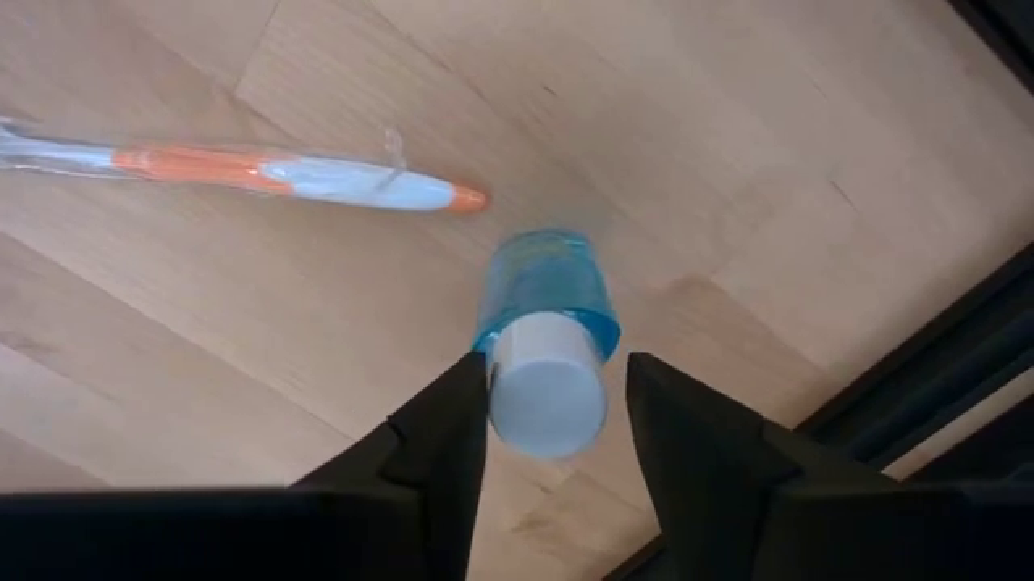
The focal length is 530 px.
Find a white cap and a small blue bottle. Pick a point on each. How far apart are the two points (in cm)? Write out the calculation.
White cap: pixel (546, 396), depth: about 9.7 cm
Small blue bottle: pixel (546, 336), depth: about 10.2 cm
Offset in the image plane: about 1.1 cm
Depth offset = 10.2 - 9.7 = 0.5 cm
Total distance = sqrt(offset in the image plane^2 + depth offset^2) = sqrt(1.1^2 + 0.5^2) = 1.2 cm
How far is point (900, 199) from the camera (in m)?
0.167
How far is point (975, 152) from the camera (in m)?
0.160
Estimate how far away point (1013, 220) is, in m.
0.168
